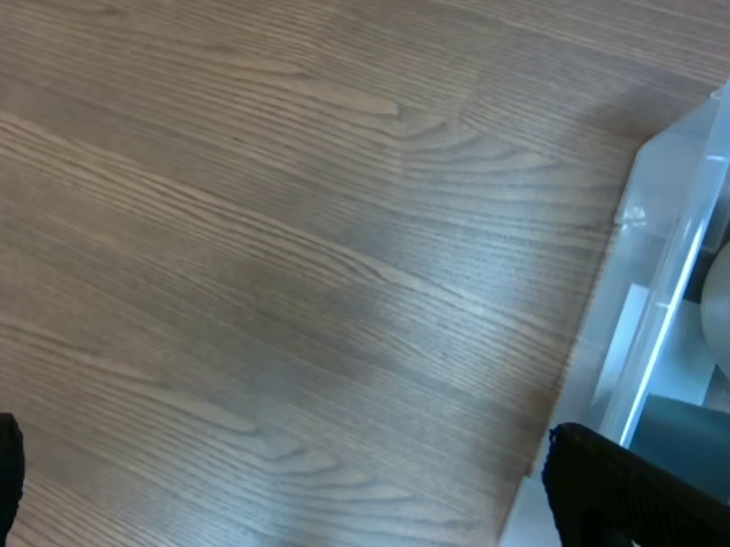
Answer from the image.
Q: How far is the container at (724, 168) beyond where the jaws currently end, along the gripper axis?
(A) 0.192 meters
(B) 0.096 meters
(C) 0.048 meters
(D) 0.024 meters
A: A
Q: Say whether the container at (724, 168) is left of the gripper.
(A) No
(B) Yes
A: A
